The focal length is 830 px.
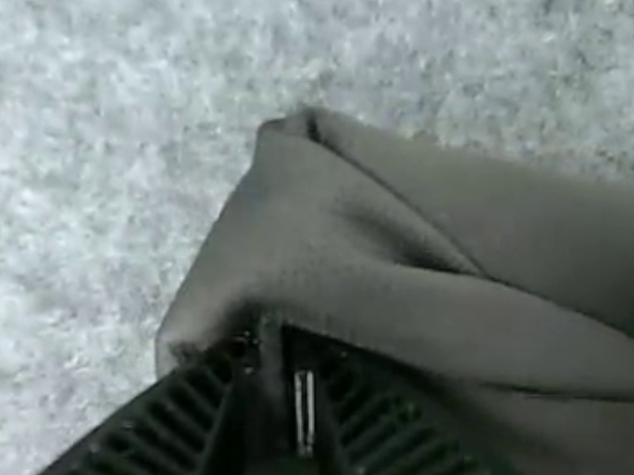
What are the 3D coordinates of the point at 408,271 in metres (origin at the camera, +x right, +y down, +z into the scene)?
(0.013, 0.005, 0.120)

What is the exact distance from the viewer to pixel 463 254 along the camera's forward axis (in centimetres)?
12.2

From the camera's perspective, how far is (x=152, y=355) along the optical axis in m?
0.141

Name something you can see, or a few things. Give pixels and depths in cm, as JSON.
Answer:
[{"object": "dark shirt", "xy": [574, 278], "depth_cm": 12.3}]

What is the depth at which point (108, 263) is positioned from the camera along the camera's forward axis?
0.452ft

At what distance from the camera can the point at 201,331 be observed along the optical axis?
122 millimetres

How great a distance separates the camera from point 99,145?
0.134 metres

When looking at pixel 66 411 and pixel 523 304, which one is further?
pixel 66 411

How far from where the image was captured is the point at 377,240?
0.392 feet

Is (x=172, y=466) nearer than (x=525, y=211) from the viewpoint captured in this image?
Yes

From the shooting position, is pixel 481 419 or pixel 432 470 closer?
pixel 432 470

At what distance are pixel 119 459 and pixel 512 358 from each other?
5.9 cm

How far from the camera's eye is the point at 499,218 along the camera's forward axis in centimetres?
12.2

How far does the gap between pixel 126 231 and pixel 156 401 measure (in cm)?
4.1

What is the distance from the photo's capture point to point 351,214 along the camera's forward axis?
11.9cm

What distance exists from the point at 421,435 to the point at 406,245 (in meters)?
0.031

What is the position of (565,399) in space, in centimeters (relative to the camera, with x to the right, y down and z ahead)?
(3.7, 2.4, 12.5)
